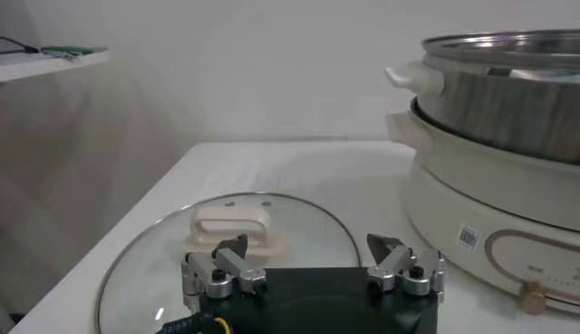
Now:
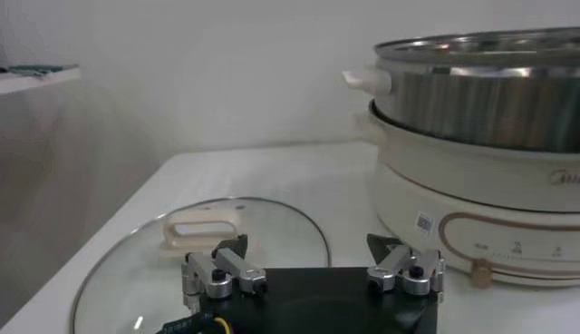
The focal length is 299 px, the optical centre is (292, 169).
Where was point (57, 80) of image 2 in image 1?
[86, 63]
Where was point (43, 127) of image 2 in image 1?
[71, 109]
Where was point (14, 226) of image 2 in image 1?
[41, 204]
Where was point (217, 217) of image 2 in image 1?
[246, 215]
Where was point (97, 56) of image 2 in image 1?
[125, 40]
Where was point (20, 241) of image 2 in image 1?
[45, 219]
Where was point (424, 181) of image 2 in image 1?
[472, 192]
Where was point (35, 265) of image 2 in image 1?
[59, 243]
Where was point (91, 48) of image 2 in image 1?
[121, 31]
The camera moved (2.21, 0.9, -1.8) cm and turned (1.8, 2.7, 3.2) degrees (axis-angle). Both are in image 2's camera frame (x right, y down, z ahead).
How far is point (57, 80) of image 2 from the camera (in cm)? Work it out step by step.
Match in image 1: (86, 63)
Lens distortion: small
Corrected for the turn = (86, 63) rotated by (-1.8, -2.7, -3.2) degrees = (61, 82)
Disparity in x = 61 - 57 = 4 px, too small to triangulate
Depth by eye ≈ 47.2 cm
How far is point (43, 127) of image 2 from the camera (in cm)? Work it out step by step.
Match in image 1: (71, 109)
Lens distortion: small
Corrected for the turn = (71, 109) rotated by (-1.8, -2.7, -3.2) degrees = (47, 130)
Disparity in x = 47 - 43 = 4 px, too small to triangulate
Depth by eye ≈ 67.2 cm
